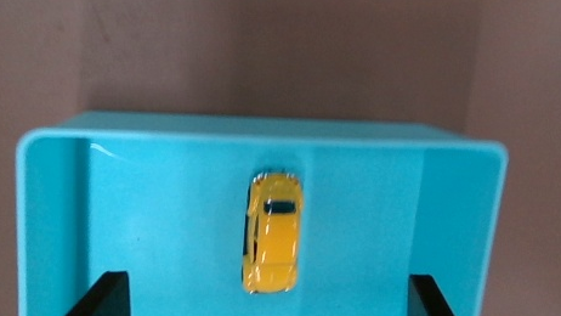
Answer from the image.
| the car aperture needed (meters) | 0.045 |
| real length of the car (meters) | 0.102 |
